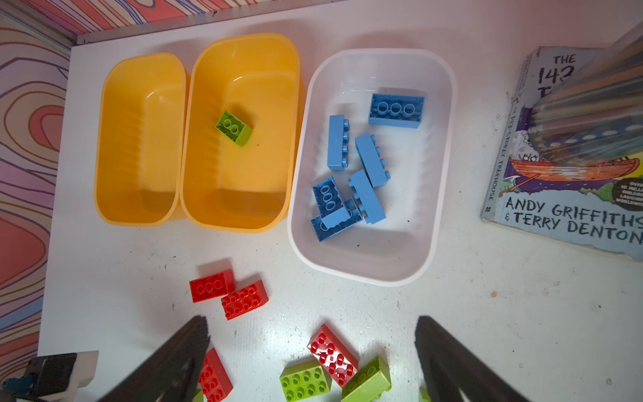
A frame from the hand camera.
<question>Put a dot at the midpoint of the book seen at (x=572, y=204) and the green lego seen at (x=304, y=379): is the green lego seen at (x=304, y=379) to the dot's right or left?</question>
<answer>left</answer>
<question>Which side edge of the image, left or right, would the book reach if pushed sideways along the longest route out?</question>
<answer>left</answer>
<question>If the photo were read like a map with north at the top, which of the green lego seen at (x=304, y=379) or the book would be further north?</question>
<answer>the book</answer>
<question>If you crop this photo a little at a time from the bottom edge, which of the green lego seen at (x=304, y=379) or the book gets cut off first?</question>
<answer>the green lego</answer>
